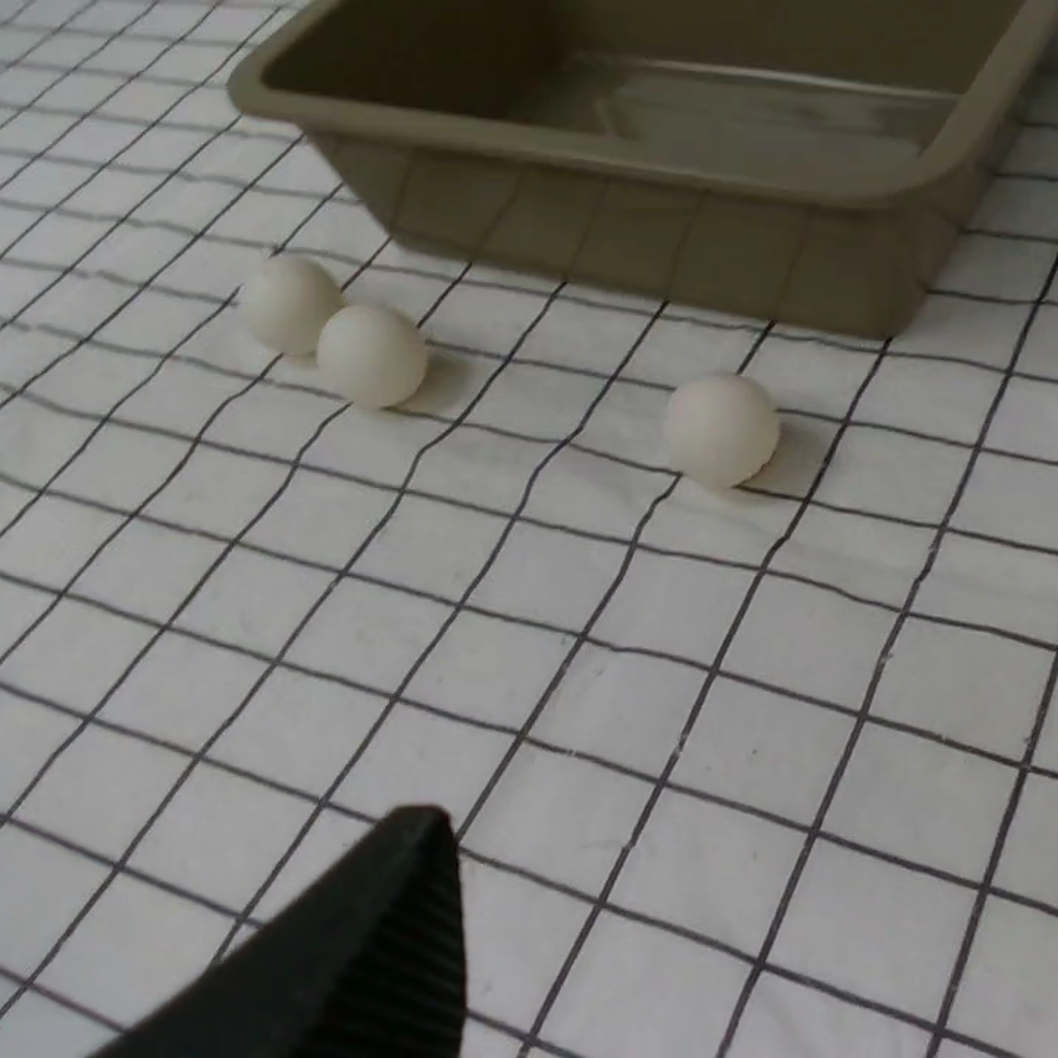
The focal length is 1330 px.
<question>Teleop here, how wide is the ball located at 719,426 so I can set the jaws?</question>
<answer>about 3.9 centimeters</answer>
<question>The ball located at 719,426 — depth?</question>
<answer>about 43.6 centimeters</answer>
